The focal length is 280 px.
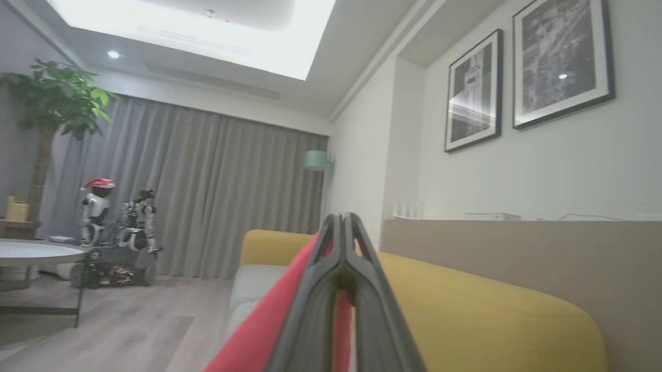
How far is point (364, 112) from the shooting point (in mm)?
2706

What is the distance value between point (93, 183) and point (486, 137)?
3619 millimetres

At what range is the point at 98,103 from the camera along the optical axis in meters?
2.763

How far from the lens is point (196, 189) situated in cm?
346.2

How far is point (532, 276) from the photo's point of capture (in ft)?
2.796

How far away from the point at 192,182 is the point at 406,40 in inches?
113.40

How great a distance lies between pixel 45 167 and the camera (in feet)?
8.101

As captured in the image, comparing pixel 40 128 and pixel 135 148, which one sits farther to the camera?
pixel 135 148

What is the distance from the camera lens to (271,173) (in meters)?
3.754

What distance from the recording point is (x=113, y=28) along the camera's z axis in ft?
8.894

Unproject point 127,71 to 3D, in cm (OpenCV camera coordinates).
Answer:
(-245.8, -138.5, 336.7)

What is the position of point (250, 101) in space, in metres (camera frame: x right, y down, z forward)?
(-1.072, -1.124, 3.755)

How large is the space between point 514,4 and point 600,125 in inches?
34.89

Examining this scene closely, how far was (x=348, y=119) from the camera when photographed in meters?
3.174

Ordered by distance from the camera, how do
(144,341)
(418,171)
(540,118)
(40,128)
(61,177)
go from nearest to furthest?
(540,118) < (144,341) < (418,171) < (40,128) < (61,177)

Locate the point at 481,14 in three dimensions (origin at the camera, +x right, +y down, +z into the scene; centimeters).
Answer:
(91.0, -103.7, 163.5)

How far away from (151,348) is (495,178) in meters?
2.082

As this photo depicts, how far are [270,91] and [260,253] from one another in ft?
6.668

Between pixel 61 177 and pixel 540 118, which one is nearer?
pixel 540 118

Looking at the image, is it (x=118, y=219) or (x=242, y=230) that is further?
(x=242, y=230)

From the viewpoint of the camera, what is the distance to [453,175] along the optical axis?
67.43 inches

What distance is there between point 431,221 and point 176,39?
2984 mm

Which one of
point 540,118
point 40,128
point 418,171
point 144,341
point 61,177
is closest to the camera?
point 540,118
